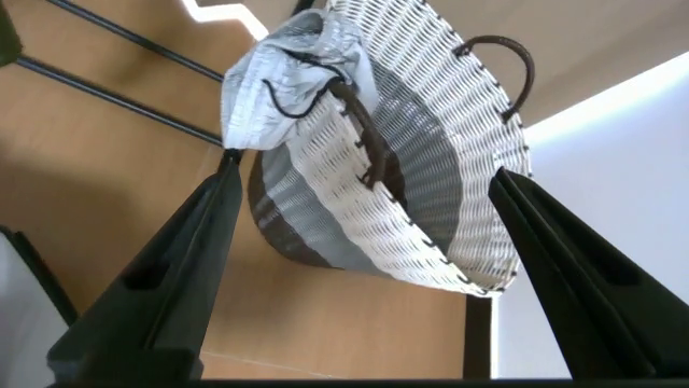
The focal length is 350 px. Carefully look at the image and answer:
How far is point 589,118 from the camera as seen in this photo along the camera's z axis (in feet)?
2.957

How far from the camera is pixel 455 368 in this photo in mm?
971

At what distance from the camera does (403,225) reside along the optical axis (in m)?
0.423

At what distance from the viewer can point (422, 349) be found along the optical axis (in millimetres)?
927

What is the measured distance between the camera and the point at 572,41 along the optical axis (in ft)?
2.650

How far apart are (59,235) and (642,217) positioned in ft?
3.718

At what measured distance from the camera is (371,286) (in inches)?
35.15

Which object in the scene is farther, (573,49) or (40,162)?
(573,49)

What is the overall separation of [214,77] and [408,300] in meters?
0.738

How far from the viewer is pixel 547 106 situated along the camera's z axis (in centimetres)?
98.6

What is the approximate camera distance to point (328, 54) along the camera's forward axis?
354mm

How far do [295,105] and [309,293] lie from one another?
0.524 m

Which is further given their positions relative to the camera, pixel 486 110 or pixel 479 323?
pixel 479 323

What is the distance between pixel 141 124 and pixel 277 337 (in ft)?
1.710

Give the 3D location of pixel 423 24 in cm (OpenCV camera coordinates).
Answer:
(13.3, -28.4, 57.9)

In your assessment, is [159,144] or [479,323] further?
[479,323]

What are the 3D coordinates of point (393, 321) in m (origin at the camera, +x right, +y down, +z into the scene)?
(0.128, 0.327, 0.901)

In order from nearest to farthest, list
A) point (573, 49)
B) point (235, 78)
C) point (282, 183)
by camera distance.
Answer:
1. point (235, 78)
2. point (282, 183)
3. point (573, 49)

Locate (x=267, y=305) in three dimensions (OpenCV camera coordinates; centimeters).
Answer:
(-16.5, 23.8, 75.2)

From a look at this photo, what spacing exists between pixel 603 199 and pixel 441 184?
1.387 feet

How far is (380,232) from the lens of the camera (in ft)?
1.515

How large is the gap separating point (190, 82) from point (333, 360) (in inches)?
27.51

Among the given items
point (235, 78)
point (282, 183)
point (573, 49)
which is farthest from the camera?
point (573, 49)
